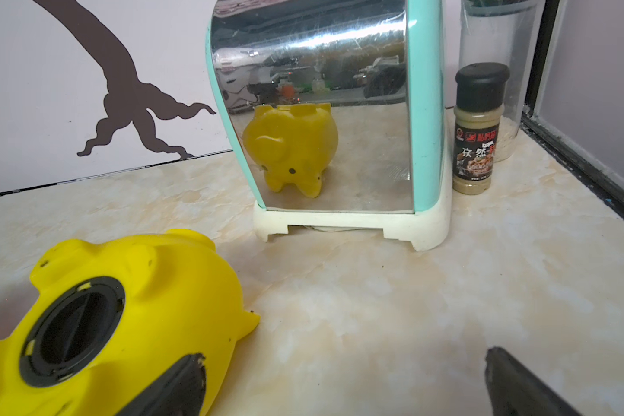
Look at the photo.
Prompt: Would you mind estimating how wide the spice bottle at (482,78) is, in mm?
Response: 36

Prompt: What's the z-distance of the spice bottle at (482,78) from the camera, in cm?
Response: 23.6

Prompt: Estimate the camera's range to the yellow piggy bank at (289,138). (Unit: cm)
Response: 21.5

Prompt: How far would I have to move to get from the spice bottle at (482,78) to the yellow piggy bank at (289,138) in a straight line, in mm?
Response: 162

